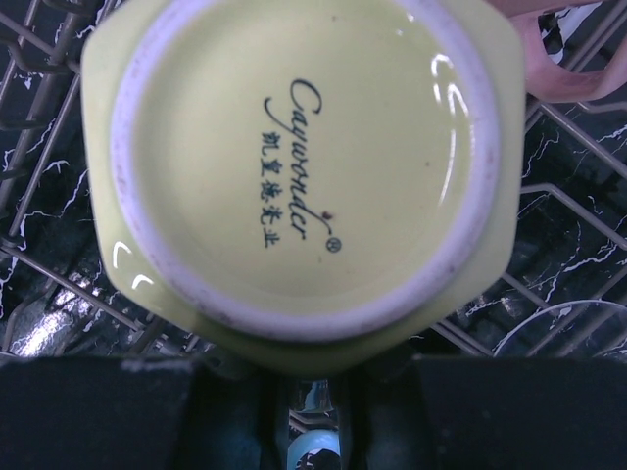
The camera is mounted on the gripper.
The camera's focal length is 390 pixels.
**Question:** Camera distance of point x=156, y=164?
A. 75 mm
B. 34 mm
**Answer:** A

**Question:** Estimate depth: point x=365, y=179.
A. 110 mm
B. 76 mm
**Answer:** B

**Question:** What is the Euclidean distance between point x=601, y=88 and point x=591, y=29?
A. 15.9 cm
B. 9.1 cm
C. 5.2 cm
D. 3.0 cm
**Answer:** B

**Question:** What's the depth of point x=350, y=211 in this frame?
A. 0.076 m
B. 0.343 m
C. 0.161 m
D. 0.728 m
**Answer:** A

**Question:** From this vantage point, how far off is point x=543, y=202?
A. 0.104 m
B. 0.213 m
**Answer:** B

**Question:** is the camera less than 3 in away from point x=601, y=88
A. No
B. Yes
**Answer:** A

